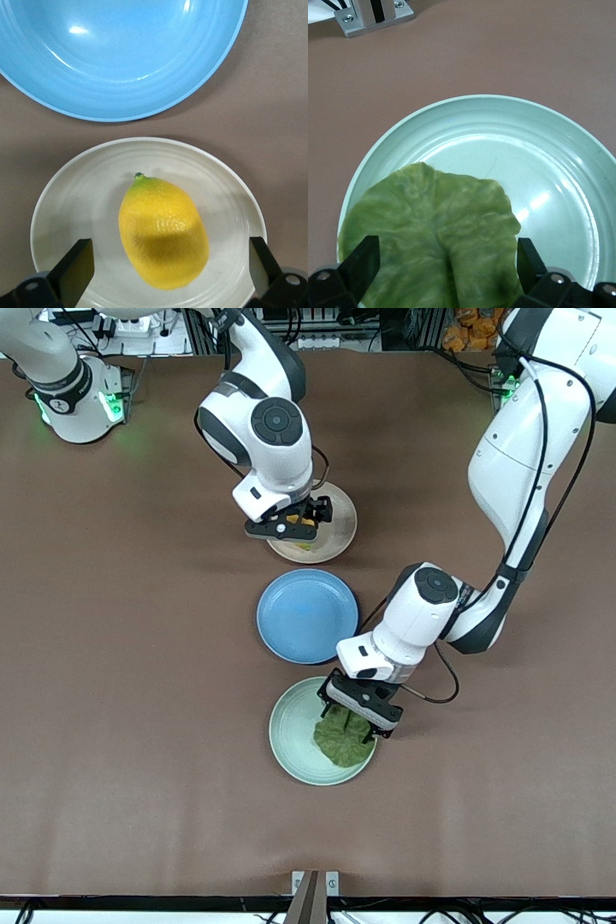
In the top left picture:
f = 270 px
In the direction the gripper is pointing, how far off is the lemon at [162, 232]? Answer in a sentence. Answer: Depth-wise, along the approach, the lemon at [162, 232] lies in front of the fingers by 1.0 cm.
